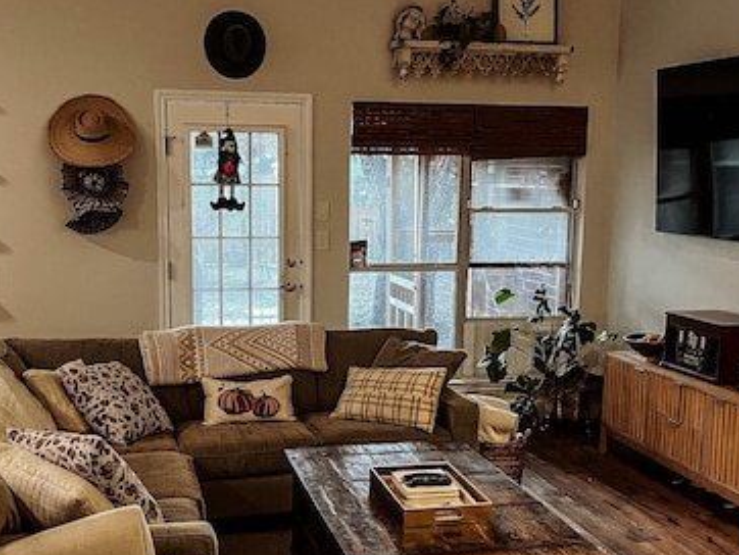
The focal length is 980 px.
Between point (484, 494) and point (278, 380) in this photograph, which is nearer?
point (484, 494)

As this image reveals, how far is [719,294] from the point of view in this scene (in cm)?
511

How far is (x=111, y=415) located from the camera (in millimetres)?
4015

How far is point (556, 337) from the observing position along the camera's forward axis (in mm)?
5884

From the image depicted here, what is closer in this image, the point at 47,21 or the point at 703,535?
the point at 703,535

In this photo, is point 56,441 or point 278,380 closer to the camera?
point 56,441

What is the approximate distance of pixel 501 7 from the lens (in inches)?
231

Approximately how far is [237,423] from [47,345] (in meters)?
0.94

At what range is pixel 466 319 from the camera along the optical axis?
6.15 m

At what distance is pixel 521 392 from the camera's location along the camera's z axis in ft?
18.6

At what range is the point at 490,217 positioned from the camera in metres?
6.11

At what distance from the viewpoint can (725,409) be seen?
4363 mm

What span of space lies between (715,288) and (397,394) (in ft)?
6.17

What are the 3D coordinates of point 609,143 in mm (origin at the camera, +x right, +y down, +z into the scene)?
(1488, -827, 6183)

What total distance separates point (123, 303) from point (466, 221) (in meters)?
2.12

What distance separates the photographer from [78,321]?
5.43 meters

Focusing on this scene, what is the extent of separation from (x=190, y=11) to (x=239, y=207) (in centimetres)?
110

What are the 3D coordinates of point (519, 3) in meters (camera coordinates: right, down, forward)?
(0.88, -1.62, 5.89)

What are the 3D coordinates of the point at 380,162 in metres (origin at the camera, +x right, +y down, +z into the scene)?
(0.06, -0.69, 5.91)

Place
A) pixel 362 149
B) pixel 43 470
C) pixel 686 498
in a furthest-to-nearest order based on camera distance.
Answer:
pixel 362 149 > pixel 686 498 > pixel 43 470

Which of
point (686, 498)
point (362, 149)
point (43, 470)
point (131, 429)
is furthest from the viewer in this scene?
point (362, 149)

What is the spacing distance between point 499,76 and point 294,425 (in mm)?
2721

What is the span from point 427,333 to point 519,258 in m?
1.53
